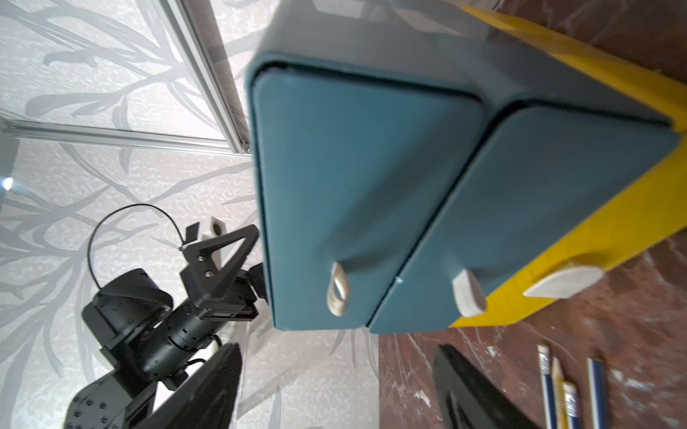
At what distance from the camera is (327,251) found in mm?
122

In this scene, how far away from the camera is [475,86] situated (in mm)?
72

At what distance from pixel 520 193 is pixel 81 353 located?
2.853 feet

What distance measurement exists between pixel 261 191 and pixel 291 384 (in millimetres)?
675

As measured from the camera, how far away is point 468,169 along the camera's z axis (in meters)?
0.089

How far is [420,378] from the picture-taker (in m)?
0.395

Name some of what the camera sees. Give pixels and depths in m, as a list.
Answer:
- drawer fronts [371,167]: 0.086 m

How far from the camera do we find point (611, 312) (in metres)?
0.162

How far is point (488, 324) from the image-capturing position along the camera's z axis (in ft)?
0.747

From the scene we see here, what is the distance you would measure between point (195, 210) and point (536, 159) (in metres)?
0.729

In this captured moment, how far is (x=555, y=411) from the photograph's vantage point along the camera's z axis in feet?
0.627

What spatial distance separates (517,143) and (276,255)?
0.356 ft

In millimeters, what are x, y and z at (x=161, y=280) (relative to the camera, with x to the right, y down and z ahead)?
(-443, 154, 617)

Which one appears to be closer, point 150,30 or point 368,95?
point 368,95

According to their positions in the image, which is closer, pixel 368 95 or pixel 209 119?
pixel 368 95

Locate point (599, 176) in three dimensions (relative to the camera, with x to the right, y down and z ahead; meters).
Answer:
(0.100, -0.014, 0.091)

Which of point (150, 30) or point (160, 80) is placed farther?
point (160, 80)

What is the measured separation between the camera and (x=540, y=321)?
0.209 m
